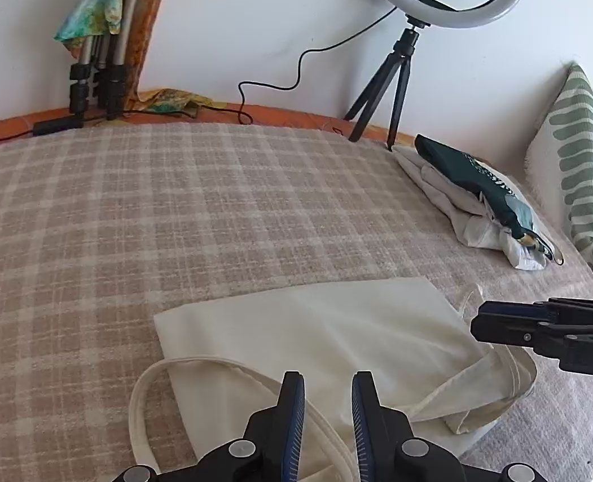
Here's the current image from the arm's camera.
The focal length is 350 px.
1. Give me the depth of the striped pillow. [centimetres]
64 centimeters
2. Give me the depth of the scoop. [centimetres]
I can't answer that: there isn't a scoop in the photo.
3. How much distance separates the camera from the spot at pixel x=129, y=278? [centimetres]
22 centimeters
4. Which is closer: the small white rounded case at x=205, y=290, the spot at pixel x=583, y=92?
This image doesn't seem to have a small white rounded case in it.
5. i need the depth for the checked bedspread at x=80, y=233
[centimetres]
24 centimeters
